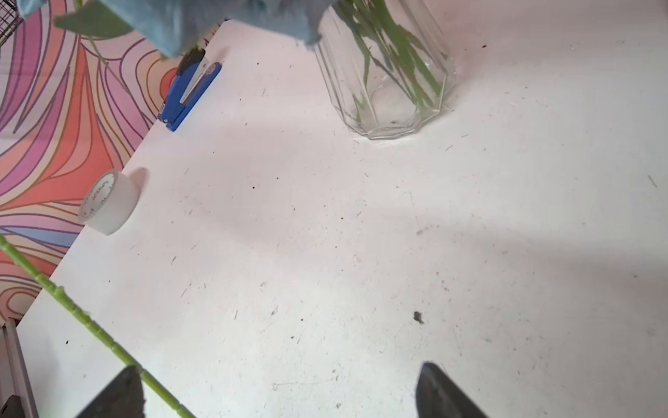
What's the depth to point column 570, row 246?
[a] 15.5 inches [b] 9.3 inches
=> b
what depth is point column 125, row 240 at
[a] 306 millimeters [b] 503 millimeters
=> b
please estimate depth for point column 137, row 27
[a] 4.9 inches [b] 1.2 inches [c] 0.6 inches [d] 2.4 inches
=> d
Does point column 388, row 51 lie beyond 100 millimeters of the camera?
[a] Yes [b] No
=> a
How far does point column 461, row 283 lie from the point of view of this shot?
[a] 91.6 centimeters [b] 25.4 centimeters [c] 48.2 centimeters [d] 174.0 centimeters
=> b
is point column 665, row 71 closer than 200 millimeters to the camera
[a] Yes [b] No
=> b
